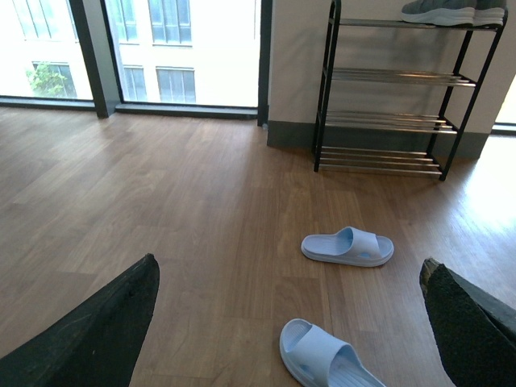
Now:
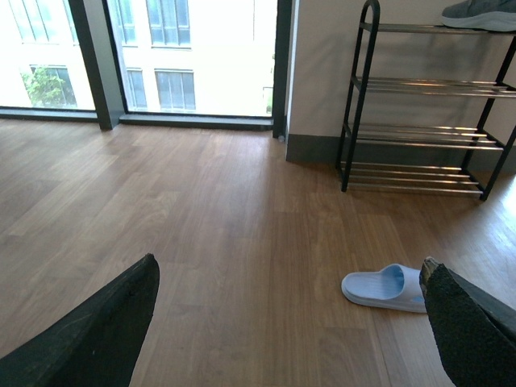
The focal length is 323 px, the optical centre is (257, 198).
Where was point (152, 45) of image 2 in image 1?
[154, 43]
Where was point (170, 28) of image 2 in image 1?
[171, 26]
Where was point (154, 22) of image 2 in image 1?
[155, 20]
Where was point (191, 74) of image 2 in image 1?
[192, 72]
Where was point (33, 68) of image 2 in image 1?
[35, 65]
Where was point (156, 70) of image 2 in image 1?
[157, 68]
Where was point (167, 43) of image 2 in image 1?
[168, 41]
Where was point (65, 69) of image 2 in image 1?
[67, 66]
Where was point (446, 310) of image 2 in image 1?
on the gripper
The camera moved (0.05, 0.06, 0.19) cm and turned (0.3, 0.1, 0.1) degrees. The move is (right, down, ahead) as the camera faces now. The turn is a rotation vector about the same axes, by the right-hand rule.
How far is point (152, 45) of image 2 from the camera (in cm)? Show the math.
Match in image 1: (154, 43)
Lens distortion: small
With the camera's turn undone = (154, 43) rotated by (-0.3, -0.1, -0.1) degrees = (153, 45)
Shift in x = 153 - 152 = 1 px, too small to triangulate
Estimated depth ≈ 161.2 cm
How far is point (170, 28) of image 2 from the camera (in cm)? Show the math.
Match in image 1: (171, 26)
Lens distortion: small
With the camera's turn undone = (171, 26) rotated by (-0.3, -0.1, -0.1) degrees = (170, 28)
Shift in x = 170 - 170 = 0 px, too small to triangulate
Estimated depth ≈ 156.2 cm
